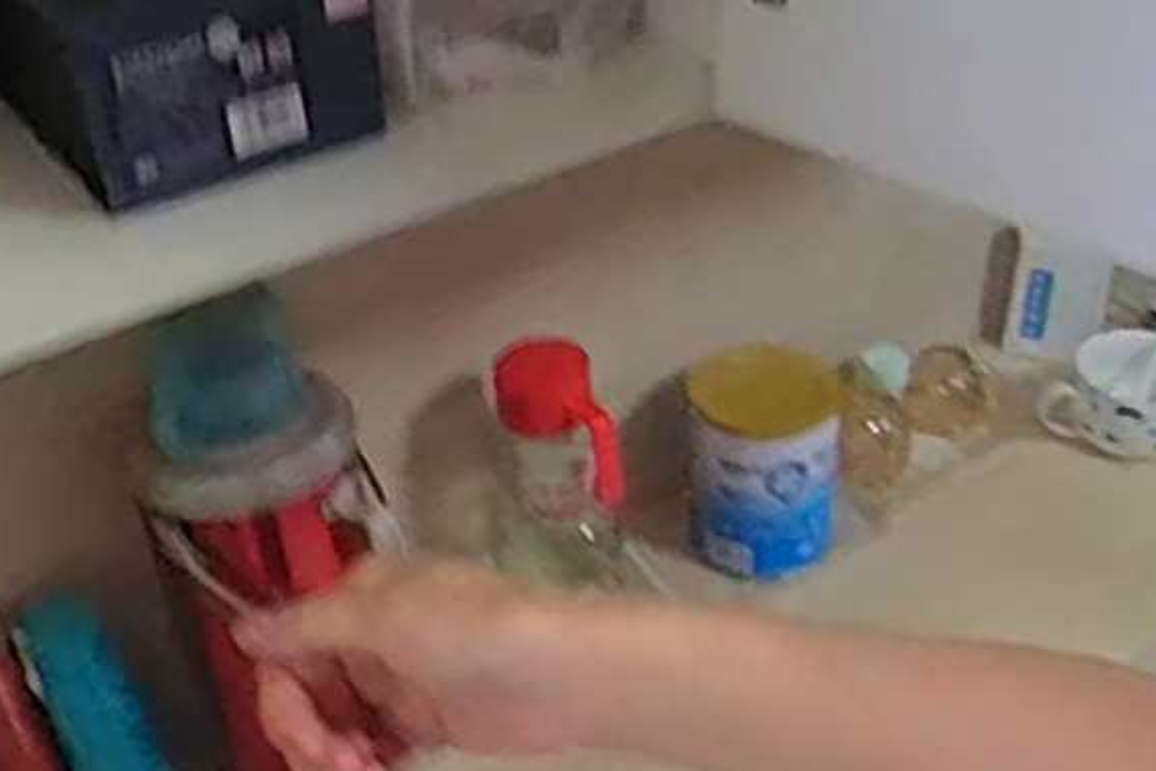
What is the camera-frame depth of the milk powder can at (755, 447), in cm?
120.4
